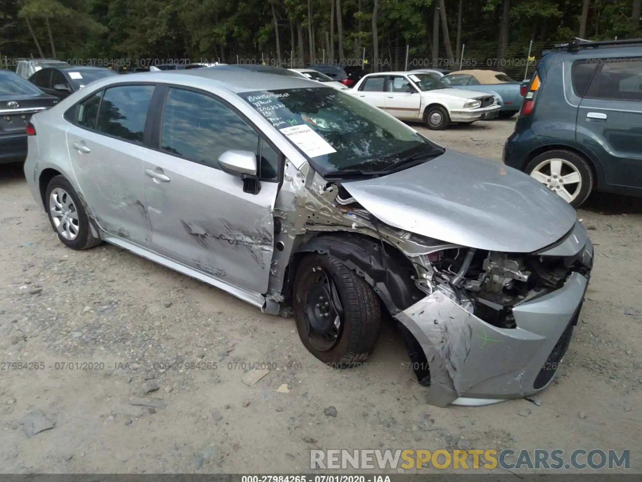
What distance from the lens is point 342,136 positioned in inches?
137

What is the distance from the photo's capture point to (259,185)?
10.4 ft

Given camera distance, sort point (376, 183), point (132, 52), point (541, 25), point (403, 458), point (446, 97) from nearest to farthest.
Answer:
point (403, 458) < point (376, 183) < point (446, 97) < point (541, 25) < point (132, 52)

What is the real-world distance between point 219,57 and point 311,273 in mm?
50251

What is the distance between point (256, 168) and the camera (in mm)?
3095

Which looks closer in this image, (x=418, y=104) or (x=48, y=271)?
(x=48, y=271)

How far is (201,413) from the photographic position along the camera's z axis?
9.23 feet

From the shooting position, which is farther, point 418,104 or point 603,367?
point 418,104

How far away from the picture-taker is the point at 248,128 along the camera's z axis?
3294mm

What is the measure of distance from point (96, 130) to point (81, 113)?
0.37 meters

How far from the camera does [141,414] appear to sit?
9.17 ft

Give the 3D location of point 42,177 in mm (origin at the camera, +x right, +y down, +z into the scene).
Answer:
(-2699, -615, 4851)

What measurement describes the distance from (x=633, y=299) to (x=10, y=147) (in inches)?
302

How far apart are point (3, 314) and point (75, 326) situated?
2.14ft

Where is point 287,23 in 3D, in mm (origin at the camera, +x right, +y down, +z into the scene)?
(-2856, -18488, 42603)

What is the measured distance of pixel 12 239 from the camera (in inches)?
207

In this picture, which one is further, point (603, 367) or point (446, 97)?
point (446, 97)

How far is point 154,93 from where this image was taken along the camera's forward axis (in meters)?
3.88

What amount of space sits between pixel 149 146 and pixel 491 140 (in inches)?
338

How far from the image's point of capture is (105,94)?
4.32 m

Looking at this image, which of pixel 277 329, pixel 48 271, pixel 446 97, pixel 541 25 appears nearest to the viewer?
pixel 277 329

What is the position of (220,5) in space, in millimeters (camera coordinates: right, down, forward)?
(-8483, -19833, 42178)

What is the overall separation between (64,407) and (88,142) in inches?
91.9
